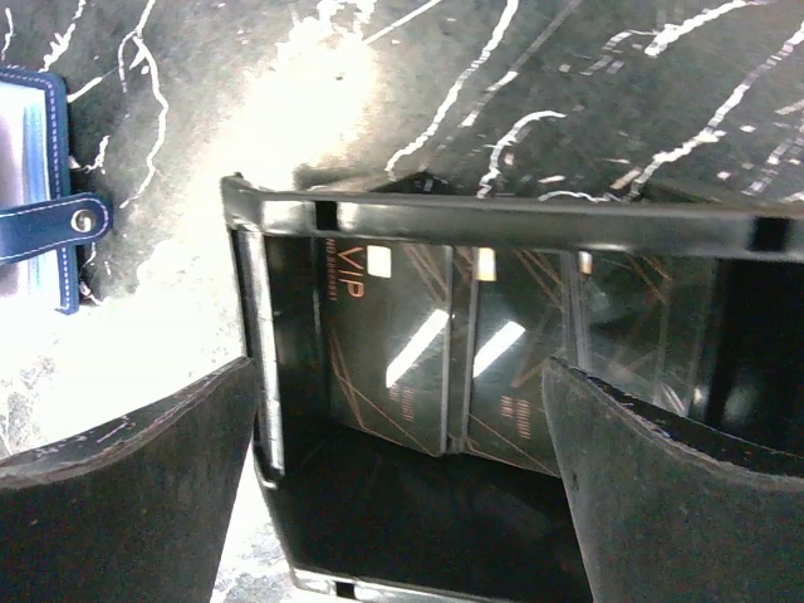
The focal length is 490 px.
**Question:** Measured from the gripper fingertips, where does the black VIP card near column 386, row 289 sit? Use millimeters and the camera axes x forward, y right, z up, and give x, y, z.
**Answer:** (31, -6, 26)

